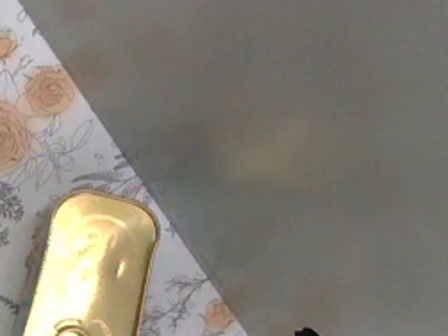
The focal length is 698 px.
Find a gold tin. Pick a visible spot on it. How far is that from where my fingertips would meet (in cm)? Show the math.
Where the fingertips would meet: pixel (251, 325), depth ≈ 9.4 cm
Gold tin: pixel (86, 304), depth ≈ 32.5 cm
Forward = object depth − fingertip depth = 32.5 − 9.4 = 23.1 cm
Right of the fingertips ≈ -7.3 cm
Down from the fingertips ≈ 7.5 cm
Total distance = √(forward² + right² + down²) = √(23.1² + (-7.3)² + 7.5²) = 25.4 cm
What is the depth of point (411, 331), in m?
0.277
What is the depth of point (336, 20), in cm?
22.3
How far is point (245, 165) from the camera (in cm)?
31.1
